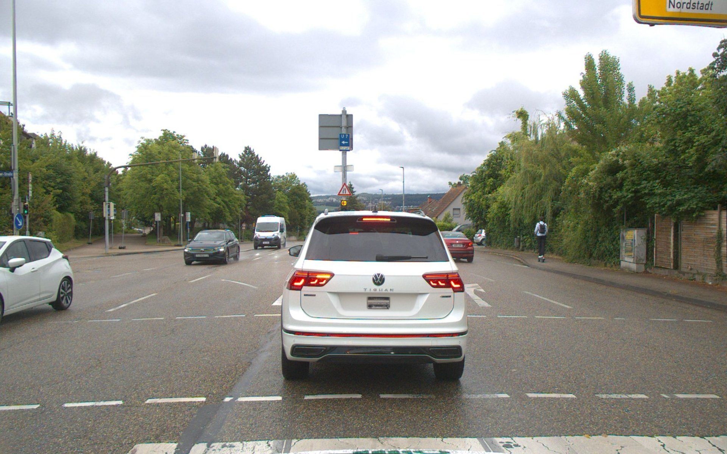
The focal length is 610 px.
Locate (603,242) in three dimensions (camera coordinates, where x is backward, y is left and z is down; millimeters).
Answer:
(-23501, -9010, 712)

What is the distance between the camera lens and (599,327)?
972 centimetres

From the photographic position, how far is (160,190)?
58.2 m

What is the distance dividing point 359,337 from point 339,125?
3110 cm

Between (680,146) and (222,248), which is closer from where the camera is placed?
(680,146)

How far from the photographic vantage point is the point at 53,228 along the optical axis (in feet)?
121

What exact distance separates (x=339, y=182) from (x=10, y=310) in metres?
25.8

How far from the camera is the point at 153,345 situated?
816 centimetres

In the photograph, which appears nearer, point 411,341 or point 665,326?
point 411,341

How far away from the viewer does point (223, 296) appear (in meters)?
13.4

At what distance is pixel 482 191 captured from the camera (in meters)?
47.9

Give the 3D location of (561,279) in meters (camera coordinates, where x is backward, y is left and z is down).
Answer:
(-19.23, -6.05, 1.68)

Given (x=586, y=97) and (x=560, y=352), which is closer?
(x=560, y=352)

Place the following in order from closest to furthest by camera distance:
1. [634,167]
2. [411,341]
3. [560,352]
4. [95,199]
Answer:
[411,341], [560,352], [634,167], [95,199]

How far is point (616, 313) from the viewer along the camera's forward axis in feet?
38.1

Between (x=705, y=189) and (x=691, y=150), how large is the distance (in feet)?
4.07

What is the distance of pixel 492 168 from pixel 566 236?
21467 millimetres

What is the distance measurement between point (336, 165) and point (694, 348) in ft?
93.6

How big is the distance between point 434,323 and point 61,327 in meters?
7.45

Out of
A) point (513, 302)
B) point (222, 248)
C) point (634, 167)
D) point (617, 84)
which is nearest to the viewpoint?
point (513, 302)

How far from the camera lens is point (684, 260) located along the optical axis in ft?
61.0

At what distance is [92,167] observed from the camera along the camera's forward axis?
66.7 m

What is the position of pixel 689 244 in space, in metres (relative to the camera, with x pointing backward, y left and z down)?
(-18.28, -9.58, 0.61)
